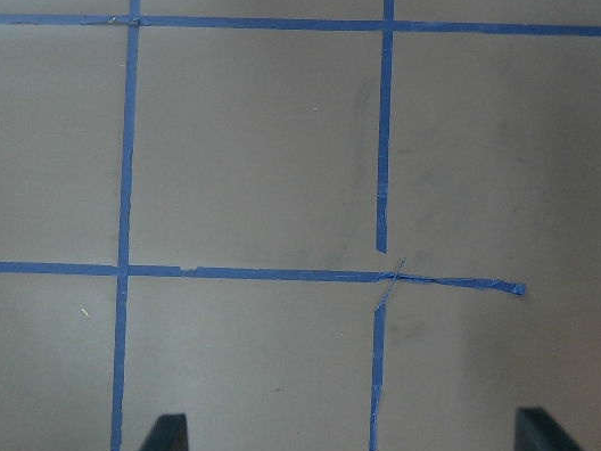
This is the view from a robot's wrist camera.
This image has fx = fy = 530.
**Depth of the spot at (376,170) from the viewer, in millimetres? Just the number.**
500

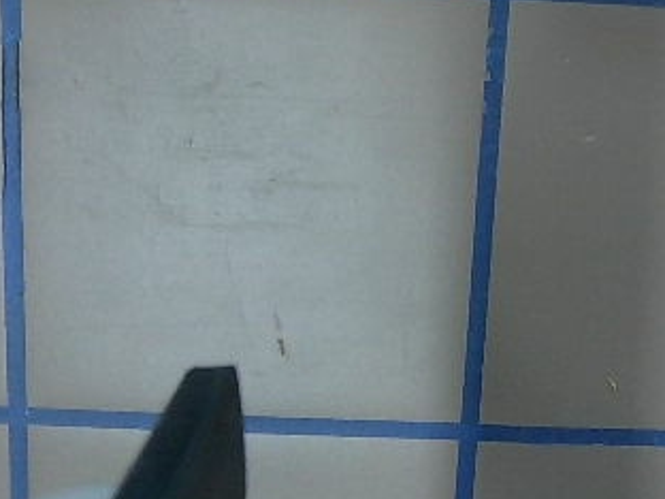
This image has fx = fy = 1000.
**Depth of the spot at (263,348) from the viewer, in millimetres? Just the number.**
542

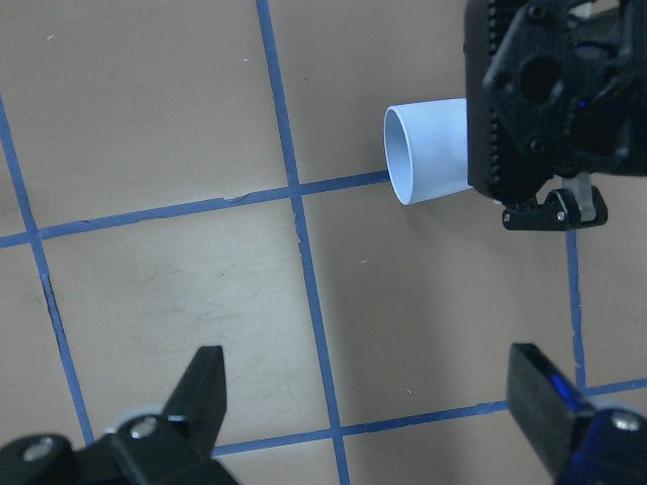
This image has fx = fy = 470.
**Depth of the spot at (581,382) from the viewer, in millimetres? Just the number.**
453

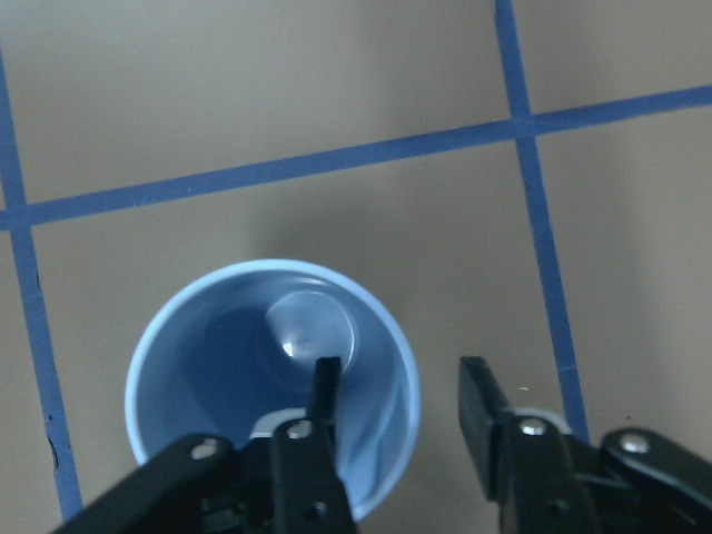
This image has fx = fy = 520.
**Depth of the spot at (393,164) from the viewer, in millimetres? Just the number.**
243

